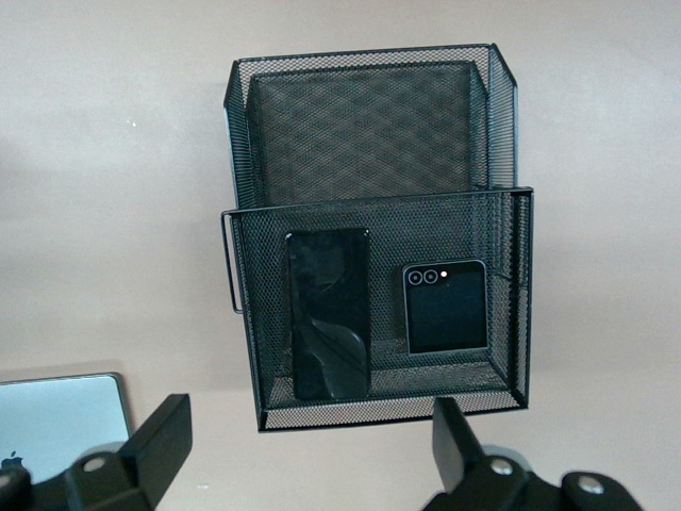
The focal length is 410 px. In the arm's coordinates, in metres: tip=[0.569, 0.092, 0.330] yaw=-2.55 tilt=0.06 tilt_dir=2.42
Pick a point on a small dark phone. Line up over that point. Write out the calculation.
Small dark phone: pixel (327, 260)
Going straight down, the gripper lands at: (325, 288)
Error right in the picture: about 0.002 m
Error up in the picture: about 0.024 m
Picture right, in the arm's axes = (cos(yaw), sin(yaw)) = (cos(-2.55), sin(-2.55)) = (-0.830, -0.558)
Picture up, in the arm's axes = (-sin(yaw), cos(yaw)) = (0.558, -0.830)
Move = error right * picture right + error up * picture up = 0.002 * (-0.830, -0.558) + 0.024 * (0.558, -0.830) = (0.012, -0.021) m
Goal = tip + move = (0.569, 0.092) + (0.012, -0.021) = (0.581, 0.071) m
Length of the move = sqrt(0.012^2 + (-0.021)^2) = 0.024 m
Lined up before the move (within 0.02 m)? 0.024 >= 0.02, so no
